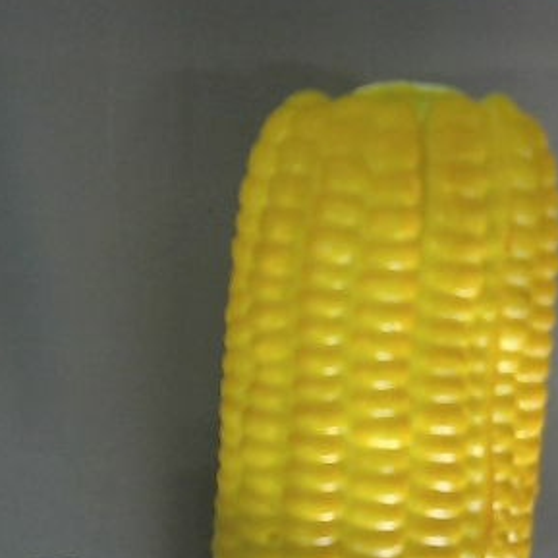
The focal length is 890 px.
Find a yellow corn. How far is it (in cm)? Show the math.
Location: (400, 232)
Edges: (223, 393), (540, 423)
Apparent size = √((540 - 223)² + (423 - 393)²) = 318 px
Actual size ≈ 4.7 cm
Distance = focal length × actual size / apparent size = 890 × 4.7 / 318 = 13.2 cm
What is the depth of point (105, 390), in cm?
16.3
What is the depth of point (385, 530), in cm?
12.2
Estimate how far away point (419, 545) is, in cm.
12.2
